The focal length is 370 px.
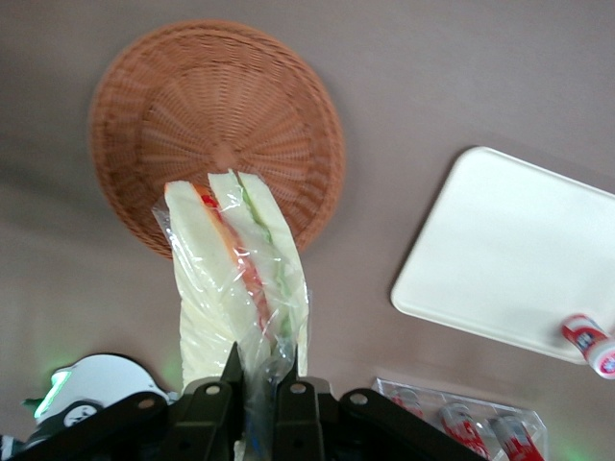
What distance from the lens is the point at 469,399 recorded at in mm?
662

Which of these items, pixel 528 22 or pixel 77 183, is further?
pixel 77 183

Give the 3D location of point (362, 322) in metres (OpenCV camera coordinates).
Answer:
(0.084, 0.138, 0.592)

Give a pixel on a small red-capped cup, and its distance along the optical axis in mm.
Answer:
(587, 343), 557 mm

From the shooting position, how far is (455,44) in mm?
437

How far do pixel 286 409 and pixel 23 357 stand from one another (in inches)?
27.63

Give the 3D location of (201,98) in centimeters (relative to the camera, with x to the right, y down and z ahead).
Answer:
(-13.0, -16.4, 44.5)

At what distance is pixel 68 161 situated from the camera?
484 millimetres

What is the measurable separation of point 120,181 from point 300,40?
274 millimetres

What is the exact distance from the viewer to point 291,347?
13.7 cm

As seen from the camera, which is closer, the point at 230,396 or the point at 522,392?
the point at 230,396

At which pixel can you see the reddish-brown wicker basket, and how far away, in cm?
(212, 105), 44.8 cm

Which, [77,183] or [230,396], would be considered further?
[77,183]

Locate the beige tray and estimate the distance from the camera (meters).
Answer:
(501, 259), 0.550 meters

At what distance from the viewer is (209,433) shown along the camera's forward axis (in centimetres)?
8.8

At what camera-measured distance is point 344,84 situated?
1.484 feet

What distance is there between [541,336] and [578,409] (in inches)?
7.82

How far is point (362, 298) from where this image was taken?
0.574 meters

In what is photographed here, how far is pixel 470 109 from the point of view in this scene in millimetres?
466

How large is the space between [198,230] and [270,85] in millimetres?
340

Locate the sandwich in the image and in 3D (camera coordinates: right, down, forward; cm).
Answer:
[238, 278], at (-2.7, 1.6, 14.1)
